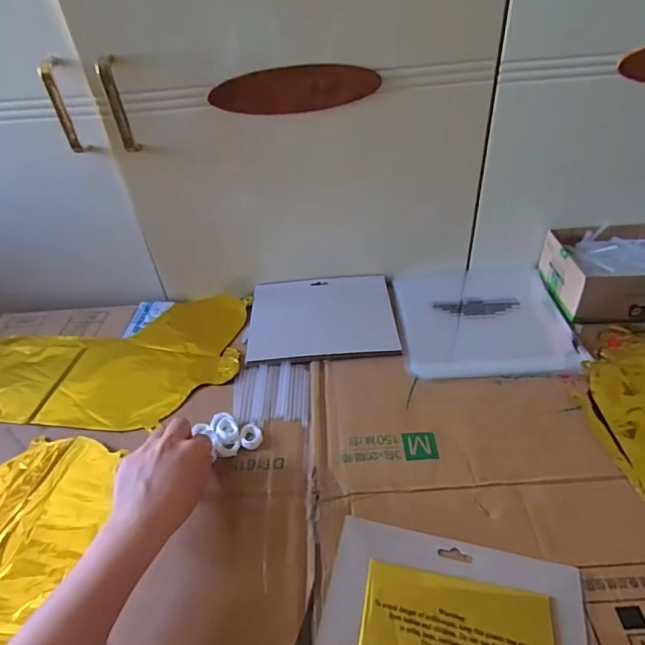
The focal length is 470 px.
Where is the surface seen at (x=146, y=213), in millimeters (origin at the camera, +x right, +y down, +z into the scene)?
(-240, -149, 640)

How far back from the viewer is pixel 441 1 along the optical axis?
679mm

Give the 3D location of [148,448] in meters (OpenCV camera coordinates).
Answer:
(-0.154, 0.112, 0.416)

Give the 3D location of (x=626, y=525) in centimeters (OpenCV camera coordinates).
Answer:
(26.4, 17.6, 40.8)

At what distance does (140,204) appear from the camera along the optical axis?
24.88 inches

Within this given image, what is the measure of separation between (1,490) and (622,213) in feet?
2.837

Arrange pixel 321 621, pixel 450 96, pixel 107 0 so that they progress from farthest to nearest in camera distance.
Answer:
1. pixel 450 96
2. pixel 107 0
3. pixel 321 621

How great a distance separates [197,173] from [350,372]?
0.333 m

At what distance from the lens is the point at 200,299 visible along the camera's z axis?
713 mm

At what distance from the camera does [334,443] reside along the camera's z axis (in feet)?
1.611

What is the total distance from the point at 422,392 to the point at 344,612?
9.54 inches

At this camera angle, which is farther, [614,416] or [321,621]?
[614,416]

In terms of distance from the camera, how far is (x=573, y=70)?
0.635 meters

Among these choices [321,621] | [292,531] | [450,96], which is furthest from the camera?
[450,96]

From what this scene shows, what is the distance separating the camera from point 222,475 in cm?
46.9

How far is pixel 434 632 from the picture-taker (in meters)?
0.352

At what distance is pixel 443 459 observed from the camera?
0.467 m

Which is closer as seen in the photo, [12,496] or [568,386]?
[12,496]

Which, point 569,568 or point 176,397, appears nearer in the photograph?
point 569,568

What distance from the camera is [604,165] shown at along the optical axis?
0.673 meters

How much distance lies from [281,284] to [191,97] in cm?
27.3

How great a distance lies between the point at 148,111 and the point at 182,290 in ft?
0.827

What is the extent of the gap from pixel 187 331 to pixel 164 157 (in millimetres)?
232
